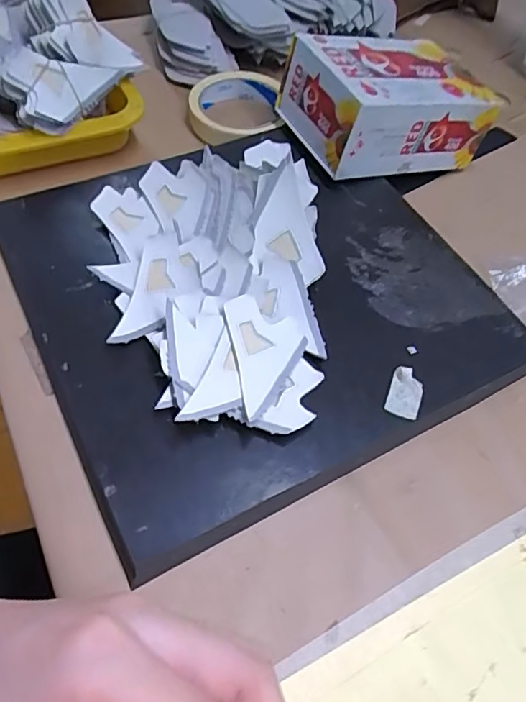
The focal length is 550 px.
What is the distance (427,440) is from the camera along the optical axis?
1.187ft

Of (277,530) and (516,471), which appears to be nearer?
(277,530)

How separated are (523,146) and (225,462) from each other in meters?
0.450

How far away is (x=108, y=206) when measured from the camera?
1.353ft

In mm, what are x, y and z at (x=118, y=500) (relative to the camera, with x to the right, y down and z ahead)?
(-79, 82, 301)

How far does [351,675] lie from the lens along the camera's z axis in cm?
28.3

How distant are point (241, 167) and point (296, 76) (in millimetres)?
120

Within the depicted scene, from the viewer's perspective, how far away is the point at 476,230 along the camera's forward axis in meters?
0.510

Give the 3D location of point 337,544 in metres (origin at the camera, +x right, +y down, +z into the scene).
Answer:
(0.043, 0.112, 0.320)

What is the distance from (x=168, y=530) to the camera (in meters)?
0.296

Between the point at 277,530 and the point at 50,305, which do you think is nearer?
the point at 277,530

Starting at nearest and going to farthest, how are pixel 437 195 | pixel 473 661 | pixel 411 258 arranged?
pixel 473 661 → pixel 411 258 → pixel 437 195

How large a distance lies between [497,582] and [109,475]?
0.751ft

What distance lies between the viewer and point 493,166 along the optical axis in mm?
530

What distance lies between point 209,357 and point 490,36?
23.35 inches

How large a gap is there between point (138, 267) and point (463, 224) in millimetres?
309

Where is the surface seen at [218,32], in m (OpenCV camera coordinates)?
(-0.046, -0.327, 0.567)

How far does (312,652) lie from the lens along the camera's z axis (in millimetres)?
289

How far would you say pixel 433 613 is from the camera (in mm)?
302

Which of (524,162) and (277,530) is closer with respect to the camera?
(277,530)

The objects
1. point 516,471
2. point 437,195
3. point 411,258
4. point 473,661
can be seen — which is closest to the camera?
point 473,661

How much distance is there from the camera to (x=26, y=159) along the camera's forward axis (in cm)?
44.1

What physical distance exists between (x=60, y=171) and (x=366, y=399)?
33.1 centimetres
